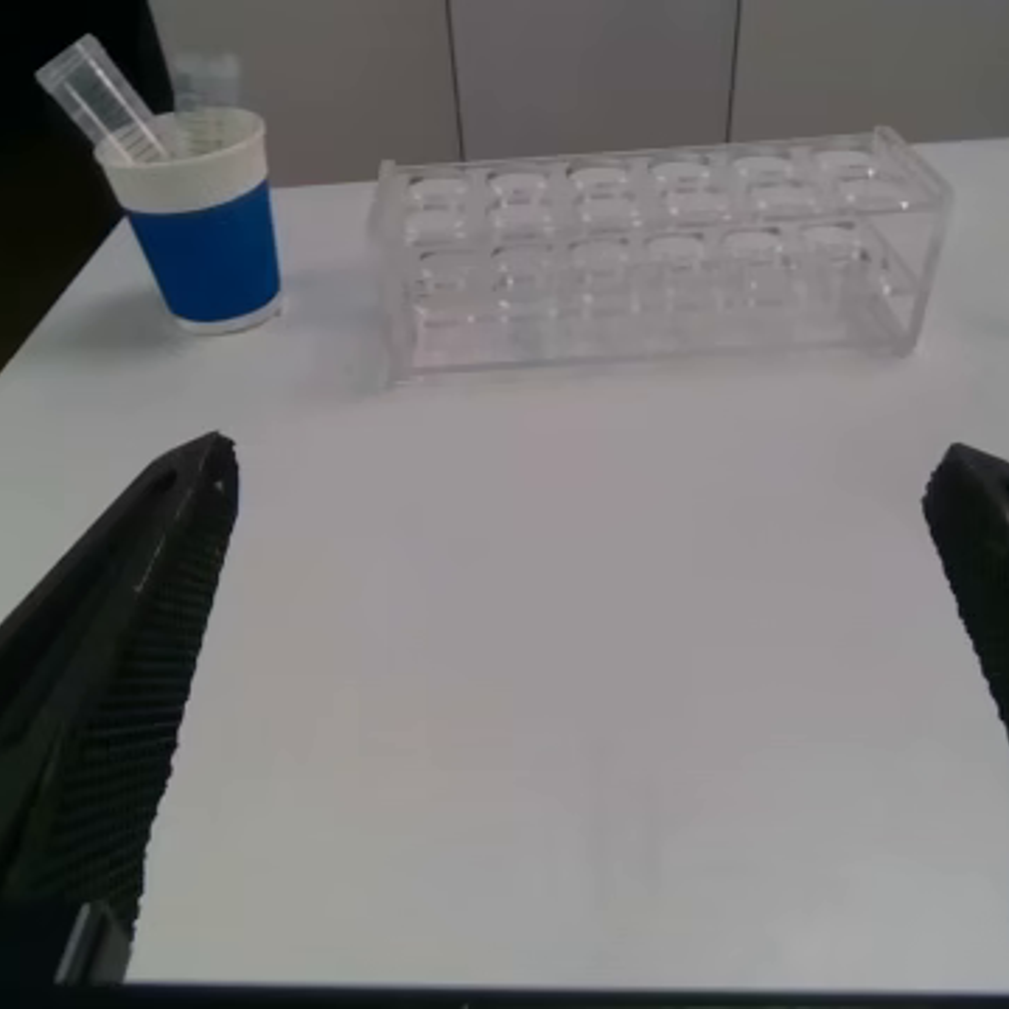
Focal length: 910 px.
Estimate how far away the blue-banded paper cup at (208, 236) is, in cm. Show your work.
Actual size ≈ 8.8 cm
Endpoints: (185, 158), (236, 330)
Apparent size = √((236 − 185)² + (330 − 158)²) = 179 px
Distance from the camera = focal length × actual size ÷ apparent size = 910 × 8.8 ÷ 179 = 44.7 cm
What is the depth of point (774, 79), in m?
1.247
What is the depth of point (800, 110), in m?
1.245
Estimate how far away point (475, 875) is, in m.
0.234
